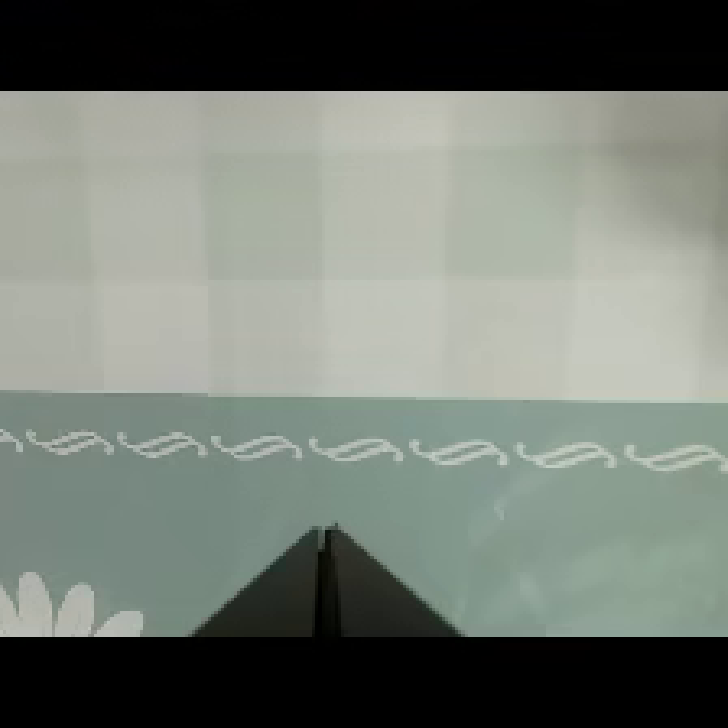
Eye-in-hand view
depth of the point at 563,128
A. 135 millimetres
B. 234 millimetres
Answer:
B
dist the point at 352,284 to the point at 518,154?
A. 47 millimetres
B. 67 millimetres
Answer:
B
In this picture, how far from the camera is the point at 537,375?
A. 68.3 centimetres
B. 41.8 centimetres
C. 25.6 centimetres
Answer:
C
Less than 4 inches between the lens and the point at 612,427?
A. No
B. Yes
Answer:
A
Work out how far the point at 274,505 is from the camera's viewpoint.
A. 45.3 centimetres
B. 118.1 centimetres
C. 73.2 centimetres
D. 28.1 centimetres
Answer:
D
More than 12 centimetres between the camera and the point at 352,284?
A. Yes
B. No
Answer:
A
